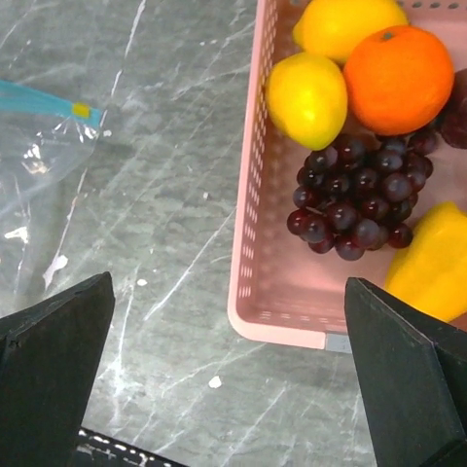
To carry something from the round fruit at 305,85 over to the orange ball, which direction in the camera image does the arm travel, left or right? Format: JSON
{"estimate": "right"}
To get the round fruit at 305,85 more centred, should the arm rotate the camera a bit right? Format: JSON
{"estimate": "yes"}
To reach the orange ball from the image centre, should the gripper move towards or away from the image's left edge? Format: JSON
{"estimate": "away from"}
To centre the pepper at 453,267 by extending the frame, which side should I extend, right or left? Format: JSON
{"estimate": "right"}
